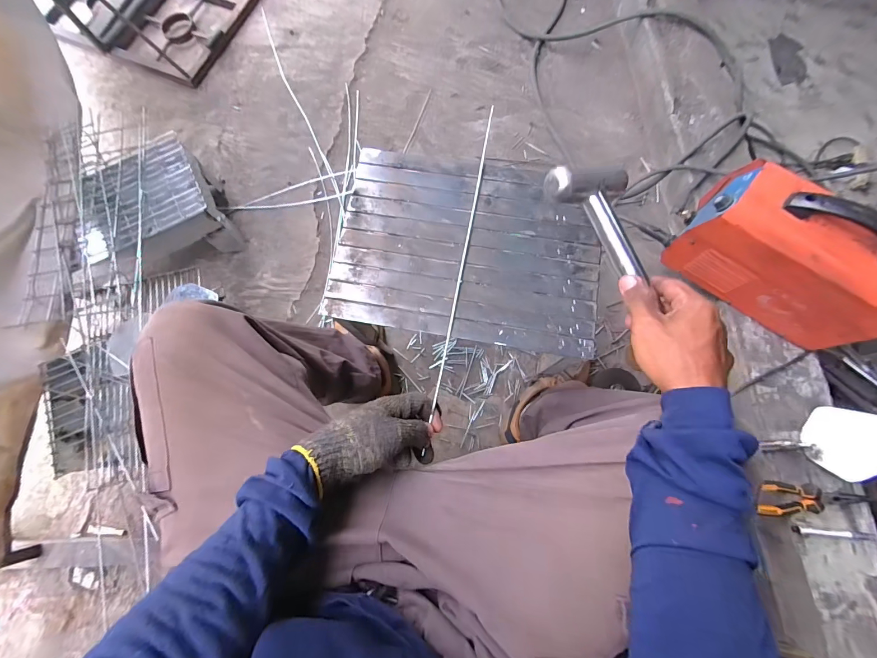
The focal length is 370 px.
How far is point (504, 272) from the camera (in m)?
0.488
